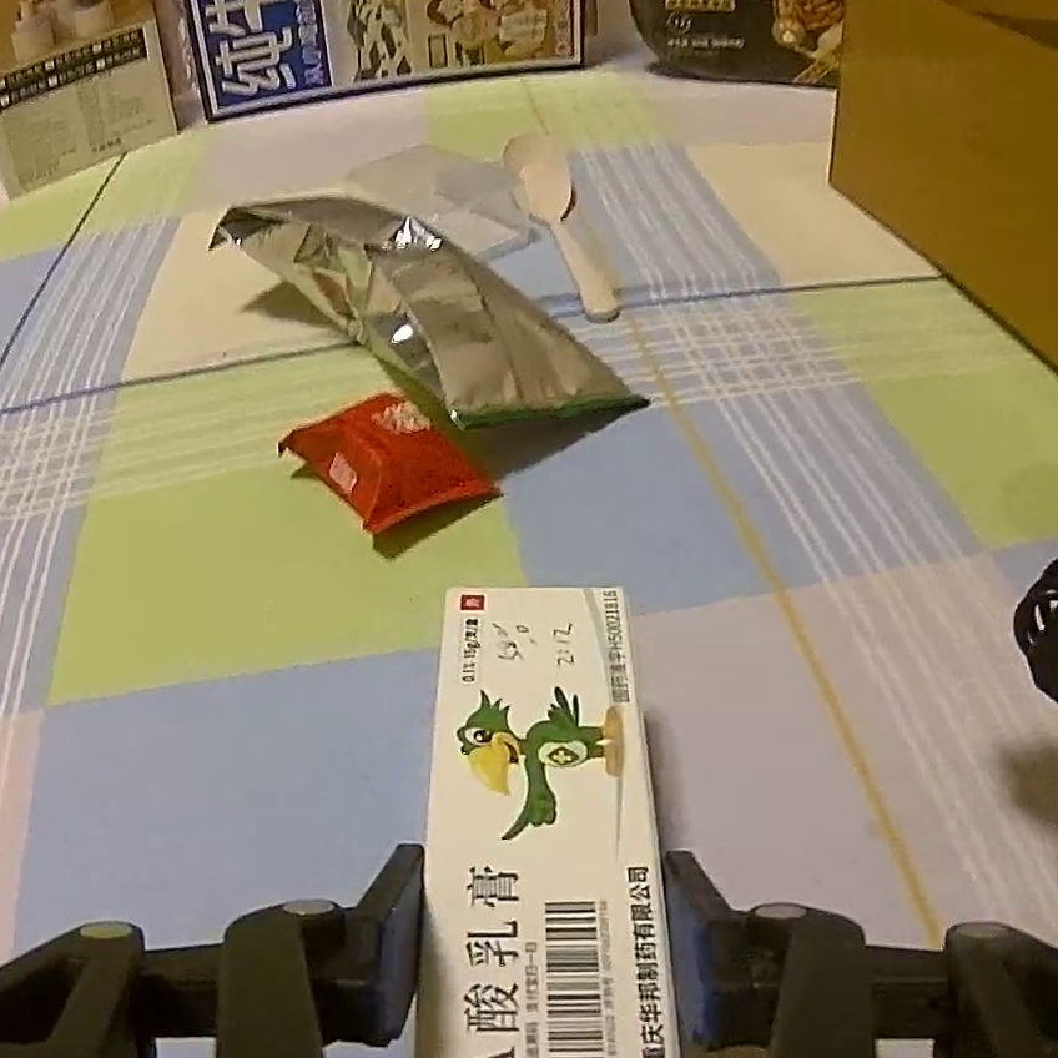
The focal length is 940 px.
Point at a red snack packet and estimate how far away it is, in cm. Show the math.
Location: (387, 463)
Edges: (349, 506), (429, 421)
Apparent span = √((429 − 349)² + (506 − 421)²) = 117 px
Physical span ≈ 3.7 cm
Distance from the camera = focal length × physical span / apparent span = 940 × 3.7 / 117 = 29.7 cm
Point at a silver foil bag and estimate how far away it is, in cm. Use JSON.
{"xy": [431, 318], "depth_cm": 29.0}
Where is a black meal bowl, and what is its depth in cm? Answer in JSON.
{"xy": [741, 0], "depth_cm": 53.2}
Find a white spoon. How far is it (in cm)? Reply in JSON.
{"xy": [567, 220], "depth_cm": 42.3}
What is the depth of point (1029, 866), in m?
0.20
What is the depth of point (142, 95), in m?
0.51
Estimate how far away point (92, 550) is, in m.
0.29
